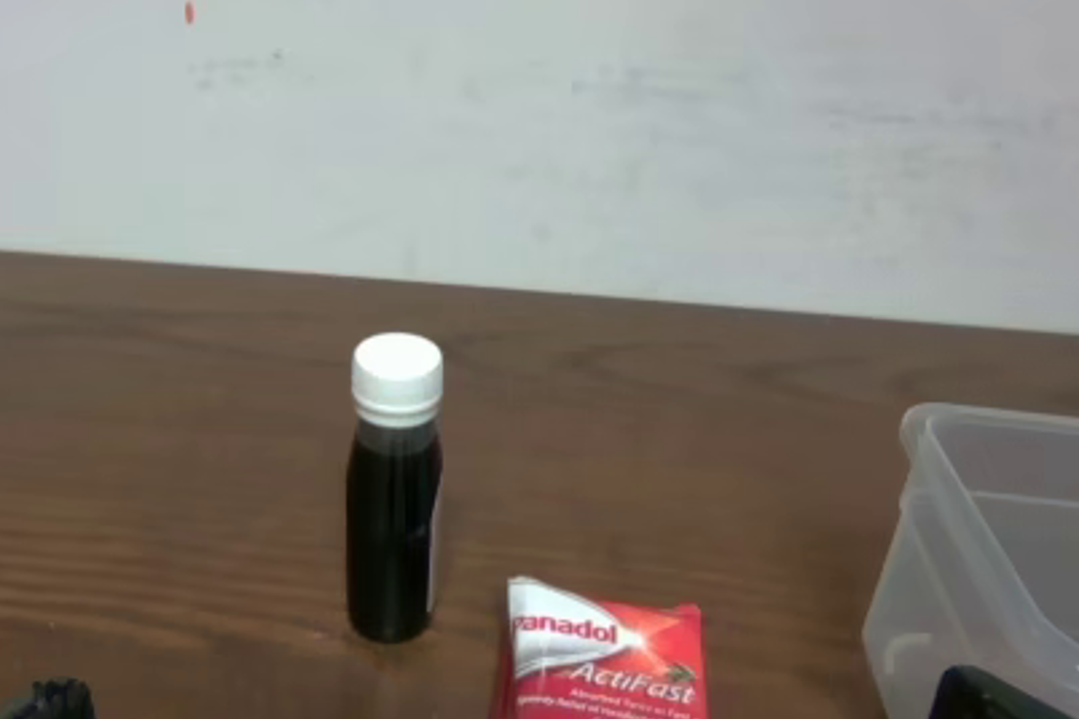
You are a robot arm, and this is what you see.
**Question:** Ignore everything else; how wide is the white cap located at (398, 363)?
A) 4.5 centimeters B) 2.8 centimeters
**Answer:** B

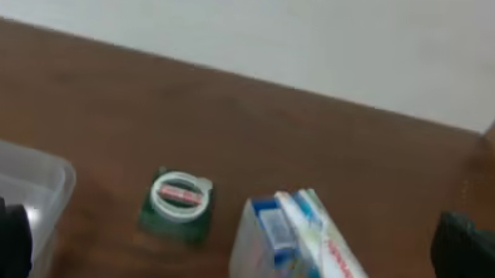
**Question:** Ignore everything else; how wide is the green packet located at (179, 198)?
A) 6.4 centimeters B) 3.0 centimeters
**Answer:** A

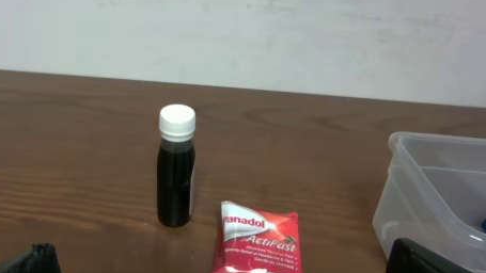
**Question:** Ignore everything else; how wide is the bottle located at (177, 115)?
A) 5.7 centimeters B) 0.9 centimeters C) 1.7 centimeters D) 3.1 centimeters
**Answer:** D

